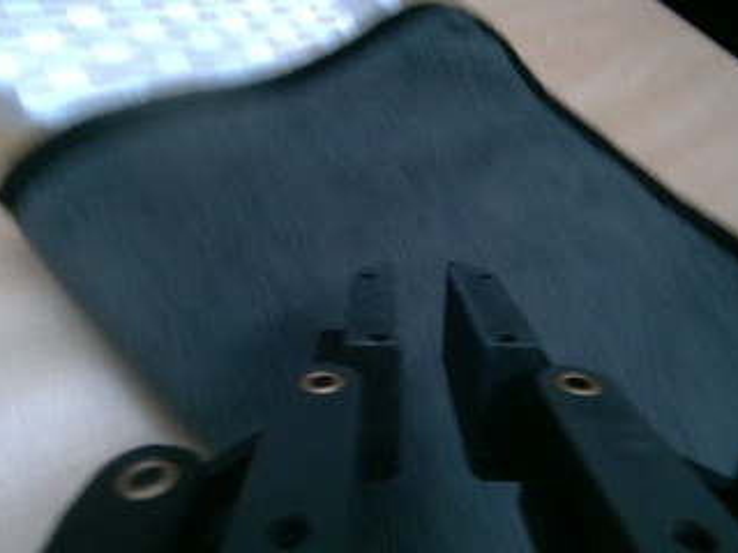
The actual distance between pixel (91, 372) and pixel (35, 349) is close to 14 millimetres.
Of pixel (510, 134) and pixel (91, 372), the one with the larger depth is pixel (510, 134).
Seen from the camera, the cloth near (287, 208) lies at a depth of 136 millimetres.
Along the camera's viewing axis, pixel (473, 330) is 77 millimetres out.
